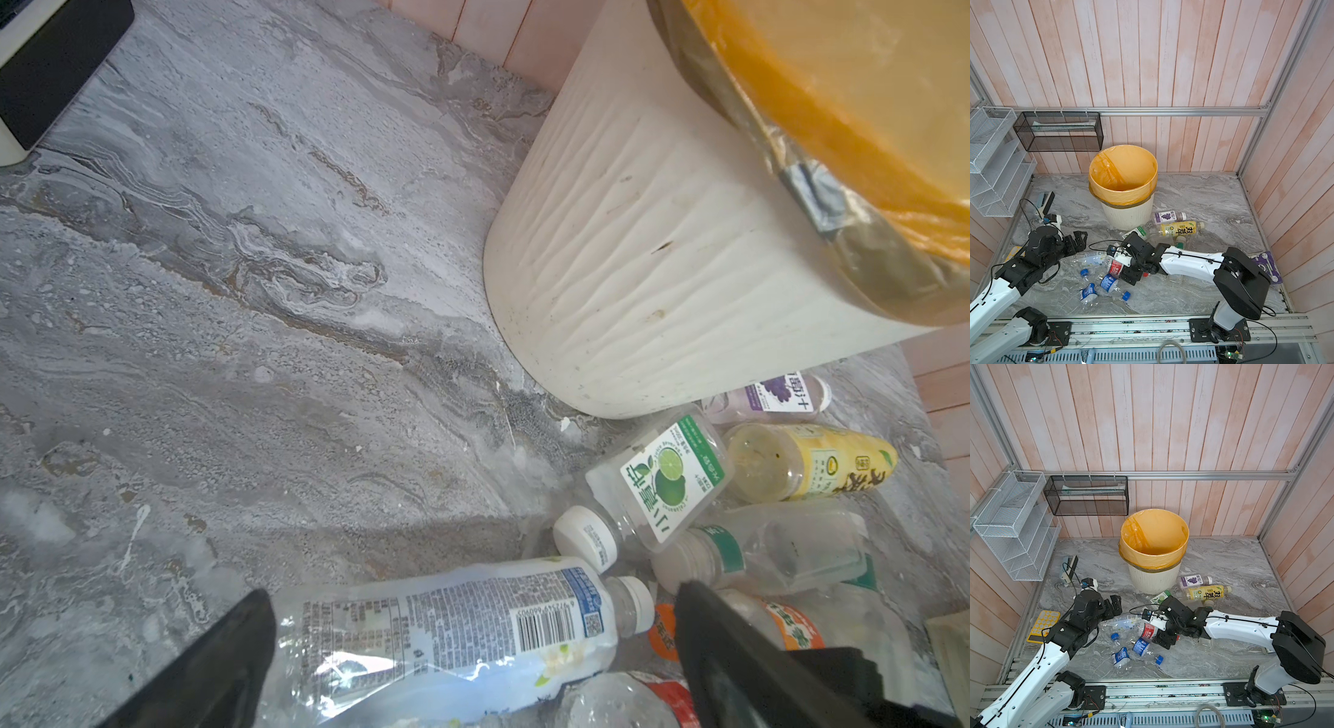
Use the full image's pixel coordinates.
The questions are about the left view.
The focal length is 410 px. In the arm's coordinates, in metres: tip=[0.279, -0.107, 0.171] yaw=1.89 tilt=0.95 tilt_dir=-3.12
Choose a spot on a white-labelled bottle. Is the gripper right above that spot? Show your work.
White-labelled bottle: pixel (445, 629)
Spot straight below the gripper: (378, 593)
Error right in the picture ≈ 0.030 m
Error up in the picture ≈ -0.015 m
Picture right, in the arm's axes = (cos(yaw), sin(yaw)) = (cos(1.89), sin(1.89)) = (-0.314, 0.949)
Picture up, in the arm's axes = (-sin(yaw), cos(yaw)) = (-0.949, -0.314)
Move = error right × picture right + error up × picture up = 0.030 × (-0.314, 0.949) + (-0.015) × (-0.949, -0.314) = (0.005, 0.033) m
New position = tip + move = (0.279, -0.107) + (0.005, 0.033) = (0.284, -0.074) m
Length of the move = √(0.005² + 0.033²) = 0.033 m
Lined up (within 0.02 m)? 0.033 ≥ 0.02, so no
